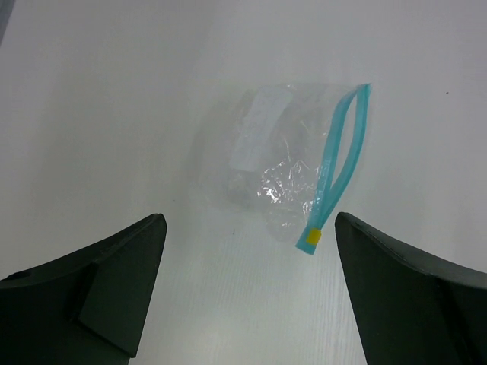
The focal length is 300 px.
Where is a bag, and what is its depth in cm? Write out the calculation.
Location: (271, 153)
Edge pixels: (213, 107), (351, 176)
Size in pixels = √((351 - 213)² + (176 - 107)²) = 154 px
Physical size ≈ 20.7 cm
Distance = focal length · physical size / size in pixels = 300 · 20.7 / 154 = 40.3 cm
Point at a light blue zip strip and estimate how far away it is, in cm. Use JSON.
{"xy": [325, 203], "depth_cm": 26.8}
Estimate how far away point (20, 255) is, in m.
0.356
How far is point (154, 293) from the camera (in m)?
0.359
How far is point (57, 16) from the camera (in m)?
0.412
